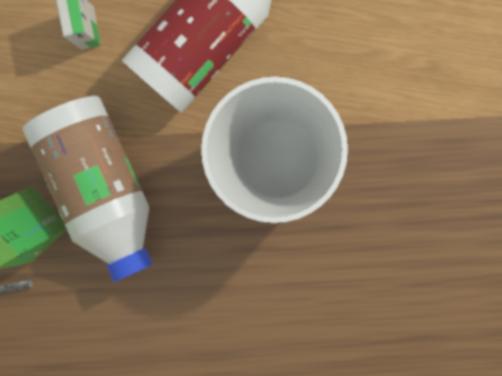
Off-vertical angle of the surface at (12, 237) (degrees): 23 degrees
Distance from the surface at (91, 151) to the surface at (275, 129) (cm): 13.8 cm
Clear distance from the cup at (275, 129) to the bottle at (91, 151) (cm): 6.3 cm
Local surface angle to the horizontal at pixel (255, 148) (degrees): 0 degrees
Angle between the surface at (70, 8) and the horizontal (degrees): 0 degrees
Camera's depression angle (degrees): 87 degrees
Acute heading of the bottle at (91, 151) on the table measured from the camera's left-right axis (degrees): 65 degrees
